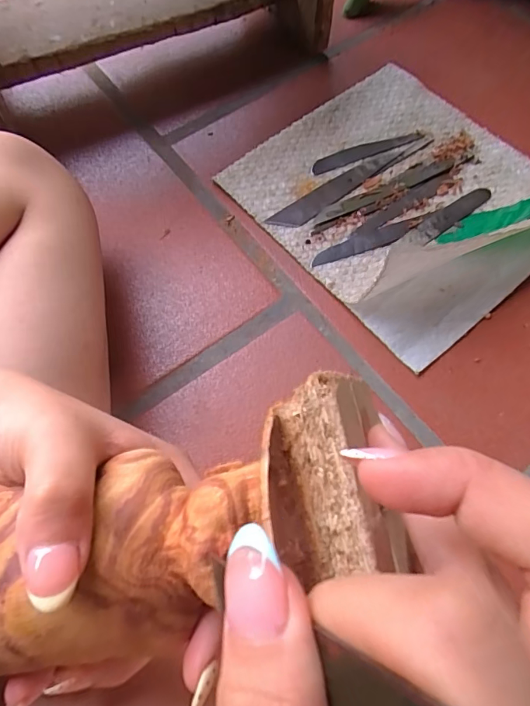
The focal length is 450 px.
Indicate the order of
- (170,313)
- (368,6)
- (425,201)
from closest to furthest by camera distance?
1. (170,313)
2. (425,201)
3. (368,6)

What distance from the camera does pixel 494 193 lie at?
19.26 inches

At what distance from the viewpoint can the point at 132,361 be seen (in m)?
0.413

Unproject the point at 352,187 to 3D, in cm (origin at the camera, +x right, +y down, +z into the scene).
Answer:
(9.7, -18.2, 49.2)

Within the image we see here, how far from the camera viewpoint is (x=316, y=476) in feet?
0.398

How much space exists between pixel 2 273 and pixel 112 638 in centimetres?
26.6

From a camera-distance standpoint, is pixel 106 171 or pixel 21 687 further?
pixel 106 171

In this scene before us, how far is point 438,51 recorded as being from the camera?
63.6 centimetres

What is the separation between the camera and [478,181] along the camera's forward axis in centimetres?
49.6

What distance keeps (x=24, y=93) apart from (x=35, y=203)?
342 millimetres

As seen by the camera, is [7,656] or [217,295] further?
[217,295]

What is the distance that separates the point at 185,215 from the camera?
1.604 feet

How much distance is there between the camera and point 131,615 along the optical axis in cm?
13.3

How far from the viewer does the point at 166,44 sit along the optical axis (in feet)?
1.862

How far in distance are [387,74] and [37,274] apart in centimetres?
50.9

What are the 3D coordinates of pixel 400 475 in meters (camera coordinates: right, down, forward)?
(0.030, 0.027, 0.098)

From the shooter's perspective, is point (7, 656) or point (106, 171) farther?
point (106, 171)

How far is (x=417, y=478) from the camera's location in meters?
0.096

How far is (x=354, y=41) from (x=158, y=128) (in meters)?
0.309

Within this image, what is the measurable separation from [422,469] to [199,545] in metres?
0.068

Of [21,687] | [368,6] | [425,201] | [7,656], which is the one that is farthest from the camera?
[368,6]

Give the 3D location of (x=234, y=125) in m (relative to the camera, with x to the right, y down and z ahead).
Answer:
(-0.036, -0.276, 0.542)

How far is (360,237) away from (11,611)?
0.424 metres
